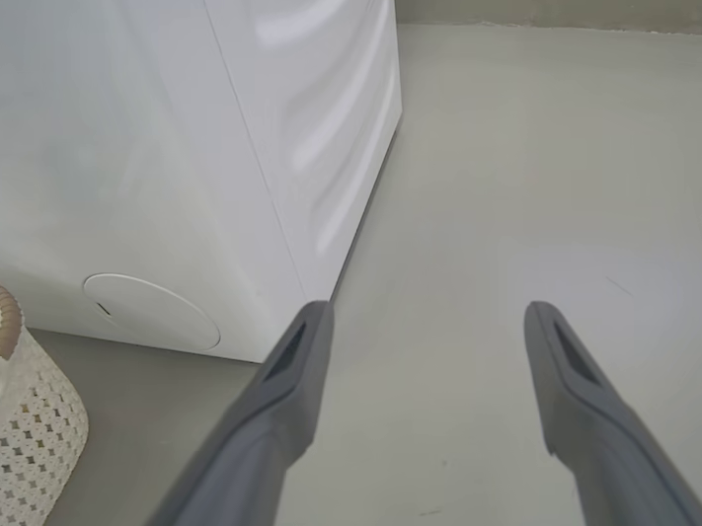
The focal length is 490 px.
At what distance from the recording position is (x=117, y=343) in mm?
465

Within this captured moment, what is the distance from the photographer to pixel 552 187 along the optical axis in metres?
0.52

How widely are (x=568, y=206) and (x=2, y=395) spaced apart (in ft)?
1.62

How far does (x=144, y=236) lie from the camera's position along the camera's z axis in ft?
0.98

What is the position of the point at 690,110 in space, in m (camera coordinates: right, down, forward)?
(0.440, -0.199, 0.571)

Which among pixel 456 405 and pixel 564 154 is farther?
pixel 564 154

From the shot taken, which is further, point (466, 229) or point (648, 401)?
point (466, 229)

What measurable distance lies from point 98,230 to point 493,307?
30.8cm

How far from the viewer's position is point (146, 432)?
1.327ft

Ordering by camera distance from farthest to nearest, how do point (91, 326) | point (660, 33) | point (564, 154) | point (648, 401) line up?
point (660, 33), point (564, 154), point (91, 326), point (648, 401)

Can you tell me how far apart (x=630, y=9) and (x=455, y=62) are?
300mm

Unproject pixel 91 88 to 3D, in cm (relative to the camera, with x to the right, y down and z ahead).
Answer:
(-11.2, -7.6, 21.8)

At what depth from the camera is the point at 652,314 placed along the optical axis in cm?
39.4

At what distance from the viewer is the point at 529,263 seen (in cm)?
45.4

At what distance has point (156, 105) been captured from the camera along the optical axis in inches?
8.46

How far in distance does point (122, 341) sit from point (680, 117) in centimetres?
67.7

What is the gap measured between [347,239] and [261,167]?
186 mm

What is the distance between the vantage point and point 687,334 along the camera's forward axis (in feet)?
1.24

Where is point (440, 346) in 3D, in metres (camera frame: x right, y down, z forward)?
(0.076, 0.071, 0.410)

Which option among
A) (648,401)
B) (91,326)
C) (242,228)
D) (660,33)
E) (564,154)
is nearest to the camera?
(242,228)

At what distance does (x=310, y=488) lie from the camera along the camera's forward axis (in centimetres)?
35.4

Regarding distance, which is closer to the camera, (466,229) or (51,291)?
(51,291)

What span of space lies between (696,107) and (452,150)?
334mm
